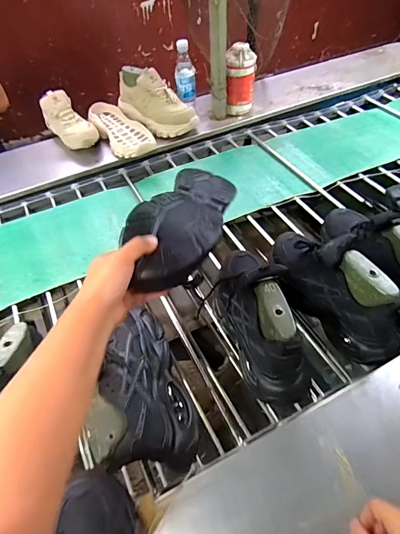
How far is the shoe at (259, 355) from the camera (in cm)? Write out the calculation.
Edge pixels: (239, 251), (280, 409)
Real size parallel to the image plane ≈ 27.3 cm
Apparent size = √((280 - 239)² + (409 - 251)²) = 163 px
Focal length ≈ 360 px
Depth = focal length × real size / apparent size = 360 × 27.3 / 163 = 60.3 cm
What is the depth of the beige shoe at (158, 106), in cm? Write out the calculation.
Edge pixels: (122, 67), (187, 133)
Real size parallel to the image plane ≈ 28.9 cm
Apparent size = √((187 - 122)² + (133 - 67)²) = 93 px
Depth = focal length × real size / apparent size = 360 × 28.9 / 93 = 111.9 cm
